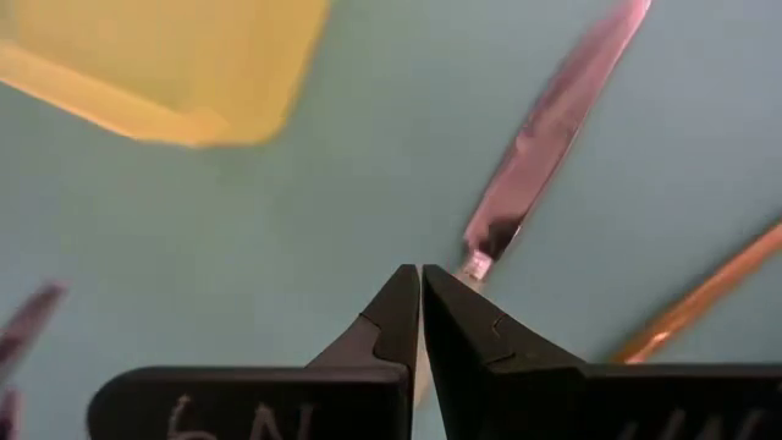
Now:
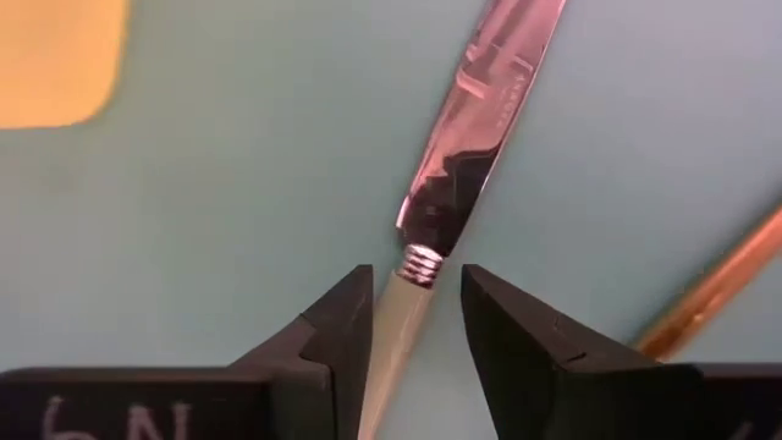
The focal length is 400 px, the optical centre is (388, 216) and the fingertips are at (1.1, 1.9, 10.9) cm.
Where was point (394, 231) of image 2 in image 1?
[460, 240]
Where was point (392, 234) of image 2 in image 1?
[459, 241]
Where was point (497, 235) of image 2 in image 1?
[536, 250]
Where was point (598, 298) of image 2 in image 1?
[600, 306]
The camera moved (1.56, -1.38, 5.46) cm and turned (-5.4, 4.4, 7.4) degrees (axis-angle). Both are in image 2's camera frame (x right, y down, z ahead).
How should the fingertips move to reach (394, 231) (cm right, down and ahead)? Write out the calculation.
Match in image 1: (460, 240)
Lens distortion: small
With the camera's turn undone = (460, 240) rotated by (5.4, -4.4, -7.4) degrees = (429, 195)
Disparity in y = 195 - 231 = -36 px
Pixels from centre = 195 - 216 = -21 px
Depth = (focal length * move down - pixels from centre * move ahead) / disparity = (400 * (-1.38) - (-21) * 5.46) / (-36) = (-552 - (-114.66)) / (-36) = -437.34 / (-36) = 12.1 cm
Right of the camera = (x - centre x) * depth / focal length = (394 - 388) * 12.1 / 400 = 0.2 cm
Down from the camera = (y - centre y) * depth / focal length = (231 - 216) * 12.1 / 400 = 0.5 cm
From the fingertips = (right, down, depth) - fingertips = (0.2, 0.5, 12.1) - (1.1, 1.9, 10.9) = (-0.9, -1.4, 1.2) cm
Between the fingers? no
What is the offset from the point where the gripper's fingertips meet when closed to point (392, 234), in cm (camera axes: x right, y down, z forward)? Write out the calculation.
Match in image 1: (459, 241)
Lens distortion: small
With the camera's turn undone = (459, 241) rotated by (5.4, -4.4, -7.4) degrees = (428, 196)
Disparity in y = 196 - 234 = -38 px
Pixels from centre = 196 - 216 = -20 px
Depth = (focal length * move down - pixels from centre * move ahead) / disparity = (400 * (-1.38) - (-20) * 5.46) / (-38) = (-552 - (-109.2)) / (-38) = -442.8 / (-38) = 11.7 cm
Right of the camera = (x - centre x) * depth / focal length = (392 - 388) * 11.7 / 400 = 0.1 cm
Down from the camera = (y - centre y) * depth / focal length = (234 - 216) * 11.7 / 400 = 0.5 cm
From the fingertips = (right, down, depth) - fingertips = (0.1, 0.5, 11.7) - (1.1, 1.9, 10.9) = (-1.0, -1.4, 0.8) cm
Between the fingers? maybe
